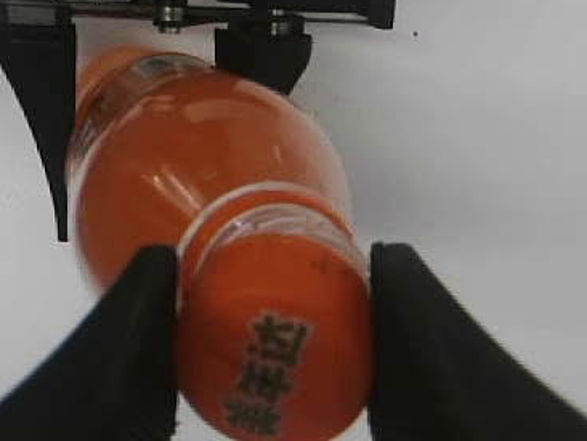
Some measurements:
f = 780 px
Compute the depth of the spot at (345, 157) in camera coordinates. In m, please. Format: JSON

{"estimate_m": 0.365}

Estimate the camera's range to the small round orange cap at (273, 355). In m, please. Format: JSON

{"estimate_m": 0.106}

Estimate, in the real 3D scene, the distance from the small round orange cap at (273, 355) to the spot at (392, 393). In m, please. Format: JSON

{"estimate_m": 0.016}

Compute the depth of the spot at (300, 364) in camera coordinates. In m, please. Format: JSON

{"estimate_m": 0.106}

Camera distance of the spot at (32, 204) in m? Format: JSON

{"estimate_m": 0.335}

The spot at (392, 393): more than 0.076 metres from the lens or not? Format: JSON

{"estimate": true}

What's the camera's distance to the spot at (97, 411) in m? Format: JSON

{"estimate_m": 0.079}

